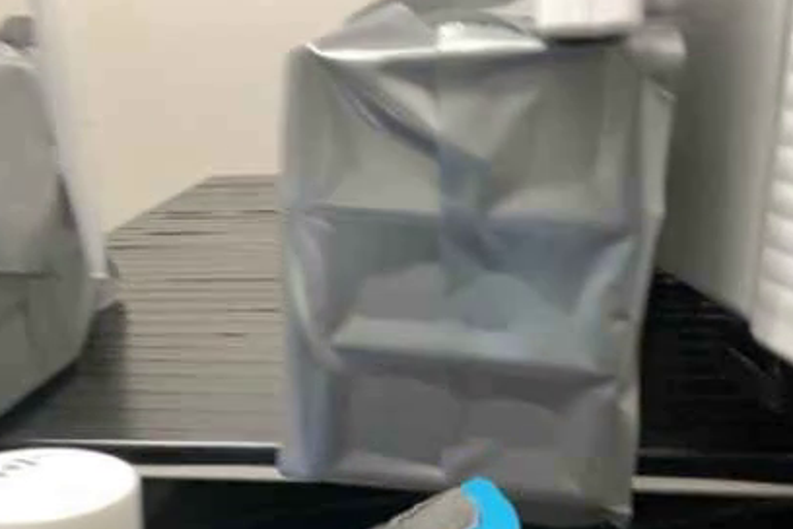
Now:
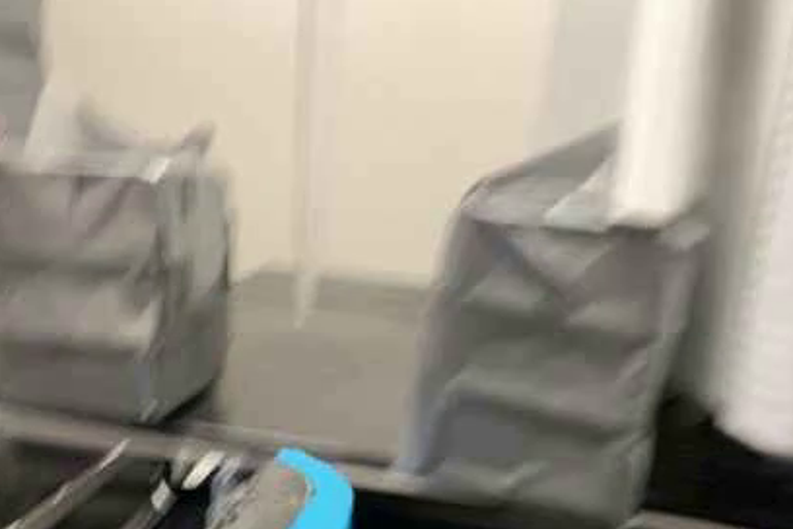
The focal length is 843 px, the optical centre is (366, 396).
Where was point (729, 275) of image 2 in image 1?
[746, 107]
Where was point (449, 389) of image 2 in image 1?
[335, 349]
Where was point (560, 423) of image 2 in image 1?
[505, 375]
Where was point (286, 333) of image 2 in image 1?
[204, 267]
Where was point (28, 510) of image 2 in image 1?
out of view
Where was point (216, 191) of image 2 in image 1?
[20, 86]
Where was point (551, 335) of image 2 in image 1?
[469, 246]
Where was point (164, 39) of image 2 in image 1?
out of view
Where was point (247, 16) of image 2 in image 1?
out of view
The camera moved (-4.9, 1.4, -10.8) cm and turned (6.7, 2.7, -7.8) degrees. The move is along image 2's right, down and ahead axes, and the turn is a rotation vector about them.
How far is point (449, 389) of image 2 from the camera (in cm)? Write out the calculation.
Same point in image 1: (335, 349)
Lens distortion: small
With the camera's turn undone = (335, 349) rotated by (-6.7, -2.7, 7.8) degrees = (295, 441)
Disparity in x = 295 - 449 = -154 px
Pixels from centre = 295 - 366 = -71 px
Depth = (focal length * move right - pixels from centre * move ahead) / disparity = (843 * (-4.9) - (-71) * (-10.8)) / (-154) = (-4130.7 - 766.8) / (-154) = -4897.5 / (-154) = 31.8 cm
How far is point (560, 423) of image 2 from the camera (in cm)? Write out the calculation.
Same point in image 1: (505, 375)
Lens distortion: small
With the camera's turn undone = (505, 375) rotated by (-6.7, -2.7, 7.8) degrees = (460, 490)
Disparity in x = 460 - 560 = -100 px
Pixels from centre = 460 - 366 = 94 px
Depth = (focal length * move right - pixels from centre * move ahead) / disparity = (843 * (-4.9) - 94 * (-10.8)) / (-100) = (-4130.7 - (-1015.2)) / (-100) = -3115.5 / (-100) = 31.2 cm
